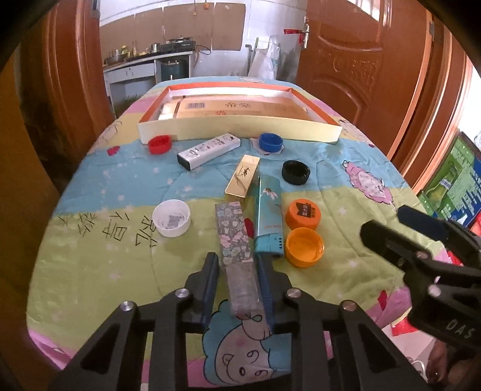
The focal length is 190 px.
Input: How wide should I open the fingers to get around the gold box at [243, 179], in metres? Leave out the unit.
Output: 0.017
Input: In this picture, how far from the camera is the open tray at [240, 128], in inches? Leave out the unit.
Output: 8.8
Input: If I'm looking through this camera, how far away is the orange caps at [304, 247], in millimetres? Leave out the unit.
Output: 130
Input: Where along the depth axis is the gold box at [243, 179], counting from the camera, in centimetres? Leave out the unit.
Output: 16.0
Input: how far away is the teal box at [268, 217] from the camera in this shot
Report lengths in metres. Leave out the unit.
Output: 0.142
